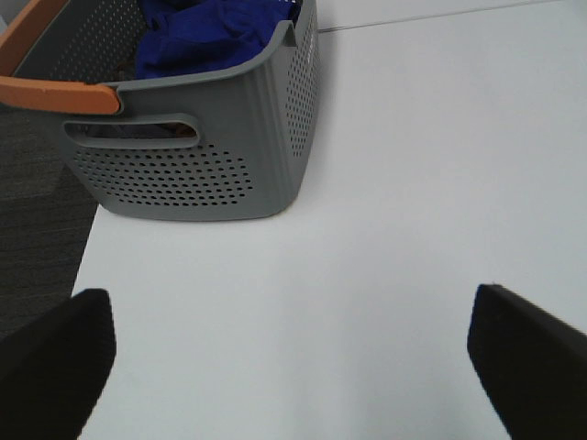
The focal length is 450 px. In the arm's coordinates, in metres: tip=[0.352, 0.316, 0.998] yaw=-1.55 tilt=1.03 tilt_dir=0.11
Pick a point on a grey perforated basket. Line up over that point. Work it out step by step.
Grey perforated basket: pixel (211, 157)
Where the gripper would land: below the picture
Gap right in the picture ≈ -0.092 m
Gap up in the picture ≈ 0.226 m
Picture right, in the arm's axes = (cos(yaw), sin(yaw)) = (cos(-1.55), sin(-1.55)) = (0.021, -1.000)
Picture up, in the arm's axes = (-sin(yaw), cos(yaw)) = (1.000, 0.021)
Move = gap right * picture right + gap up * picture up = -0.092 * (0.021, -1.000) + 0.226 * (1.000, 0.021) = (0.224, 0.097) m
Goal = tip + move = (0.352, 0.316) + (0.224, 0.097) = (0.576, 0.413) m
Distance to move = sqrt(0.224^2 + 0.097^2) = 0.244 m
Already lined up (within 0.02 m)? 0.244 >= 0.02, so no
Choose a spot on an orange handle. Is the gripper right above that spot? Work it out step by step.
Orange handle: pixel (55, 91)
Where the gripper would land: below the picture
Gap right in the picture ≈ -0.193 m
Gap up in the picture ≈ 0.231 m
Picture right, in the arm's axes = (cos(yaw), sin(yaw)) = (cos(-1.55), sin(-1.55)) = (0.021, -1.000)
Picture up, in the arm's axes = (-sin(yaw), cos(yaw)) = (1.000, 0.021)
Move = gap right * picture right + gap up * picture up = -0.193 * (0.021, -1.000) + 0.231 * (1.000, 0.021) = (0.227, 0.198) m
Goal = tip + move = (0.352, 0.316) + (0.227, 0.198) = (0.579, 0.514) m
Distance to move = sqrt(0.227^2 + 0.198^2) = 0.301 m
Lined up (within 0.02 m)? 0.301 >= 0.02, so no
